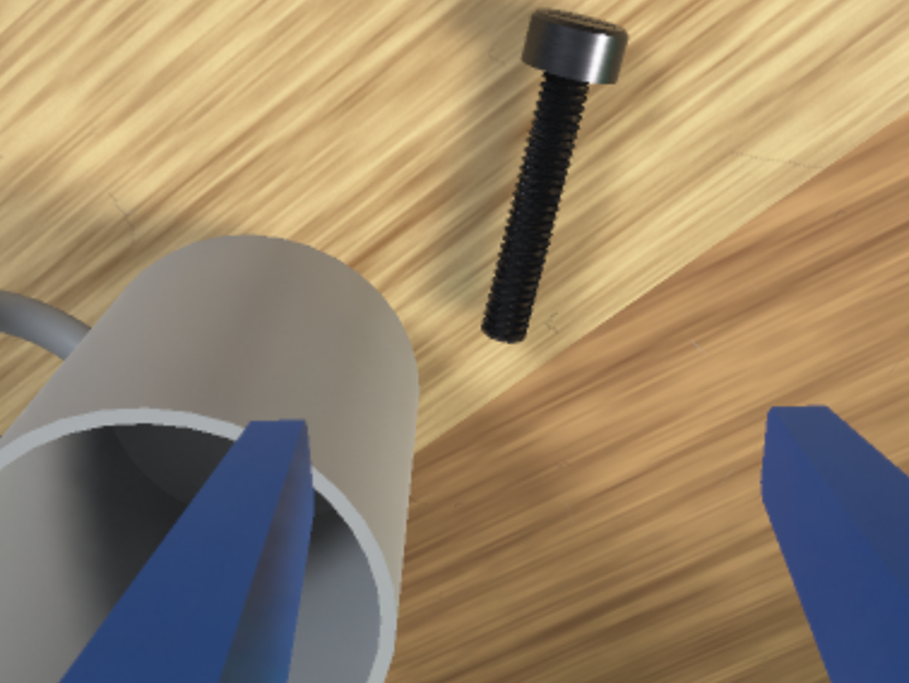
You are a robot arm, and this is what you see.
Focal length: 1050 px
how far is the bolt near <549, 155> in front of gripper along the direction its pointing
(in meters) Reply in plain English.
The forward distance from the fingertips along the gripper's axis to the bolt near <549, 155> is 0.11m.

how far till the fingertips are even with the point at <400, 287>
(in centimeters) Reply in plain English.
Measured along the approach axis, the fingertips are short of the point at <400, 287> by 12cm.

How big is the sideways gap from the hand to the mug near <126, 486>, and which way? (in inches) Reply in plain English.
The arm's lateral step to align the jaws with the mug near <126, 486> is 4in left.

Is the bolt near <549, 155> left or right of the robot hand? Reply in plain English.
To grasp the bolt near <549, 155>, the jaws have to slide right.

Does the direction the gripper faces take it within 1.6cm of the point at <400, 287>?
No.

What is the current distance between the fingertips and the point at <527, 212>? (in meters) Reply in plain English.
Measured from the fingertips, the point at <527, 212> is 0.10m away.

